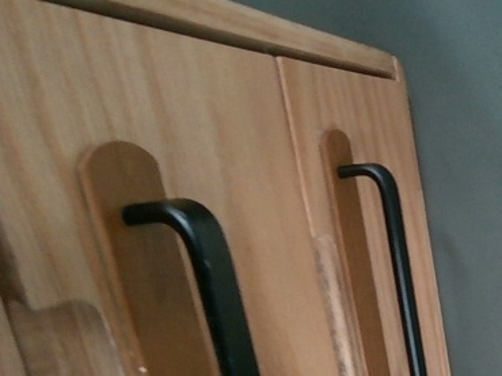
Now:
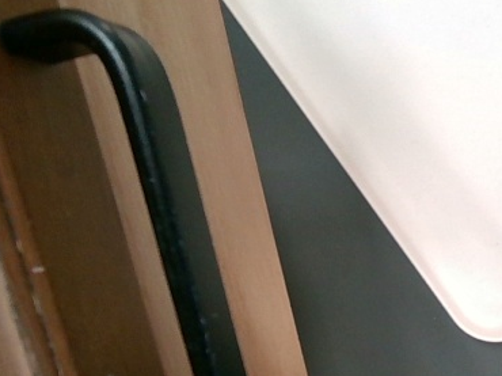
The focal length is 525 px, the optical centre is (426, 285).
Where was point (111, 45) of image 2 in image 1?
moved
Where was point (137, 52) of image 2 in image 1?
moved
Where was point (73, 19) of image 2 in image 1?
moved
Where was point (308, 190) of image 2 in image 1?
out of view
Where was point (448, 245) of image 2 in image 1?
out of view
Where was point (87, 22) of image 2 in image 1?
moved
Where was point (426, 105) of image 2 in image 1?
out of view
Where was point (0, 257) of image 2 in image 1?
moved
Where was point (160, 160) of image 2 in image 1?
moved
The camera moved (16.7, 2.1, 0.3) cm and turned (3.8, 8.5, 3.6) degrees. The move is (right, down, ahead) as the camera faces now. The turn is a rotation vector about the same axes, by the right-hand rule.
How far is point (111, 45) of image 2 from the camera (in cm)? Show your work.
In image 1: it moved, so can't triangulate
Estimated depth ≈ 11.5 cm
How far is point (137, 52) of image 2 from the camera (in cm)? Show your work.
In image 1: it moved, so can't triangulate
Estimated depth ≈ 11.9 cm
